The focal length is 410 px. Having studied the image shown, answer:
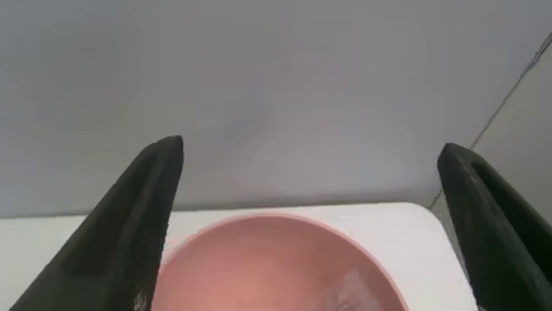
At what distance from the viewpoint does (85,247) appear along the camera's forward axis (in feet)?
0.256

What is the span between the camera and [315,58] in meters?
0.247

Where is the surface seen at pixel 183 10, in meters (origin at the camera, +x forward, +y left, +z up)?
(0.211, 0.047, 0.073)

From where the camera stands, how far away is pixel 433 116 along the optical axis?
30.2 centimetres

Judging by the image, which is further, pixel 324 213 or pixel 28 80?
pixel 324 213

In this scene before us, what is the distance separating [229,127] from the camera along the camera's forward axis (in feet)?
0.902

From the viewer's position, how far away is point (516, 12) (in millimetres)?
246

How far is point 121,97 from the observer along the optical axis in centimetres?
24.4

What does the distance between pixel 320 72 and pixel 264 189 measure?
0.379 feet

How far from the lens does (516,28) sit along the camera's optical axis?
0.836ft

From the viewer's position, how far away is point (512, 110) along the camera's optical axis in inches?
12.27

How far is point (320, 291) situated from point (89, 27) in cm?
20.3

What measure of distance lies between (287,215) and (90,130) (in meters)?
0.135

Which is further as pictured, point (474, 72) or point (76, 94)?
point (474, 72)

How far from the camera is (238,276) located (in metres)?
0.261

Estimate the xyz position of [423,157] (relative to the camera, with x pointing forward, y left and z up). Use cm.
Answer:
(33.6, -12.1, -0.2)

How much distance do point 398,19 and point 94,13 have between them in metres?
0.163

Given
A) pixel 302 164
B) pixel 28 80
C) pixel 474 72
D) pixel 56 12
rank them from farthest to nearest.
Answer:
pixel 302 164
pixel 474 72
pixel 28 80
pixel 56 12

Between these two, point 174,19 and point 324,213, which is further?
point 324,213

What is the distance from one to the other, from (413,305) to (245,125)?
0.596 ft

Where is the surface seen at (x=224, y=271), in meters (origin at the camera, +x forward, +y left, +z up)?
(0.256, 0.033, -0.073)

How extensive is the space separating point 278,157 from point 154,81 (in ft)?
0.354

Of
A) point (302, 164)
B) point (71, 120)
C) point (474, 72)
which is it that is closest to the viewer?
point (71, 120)
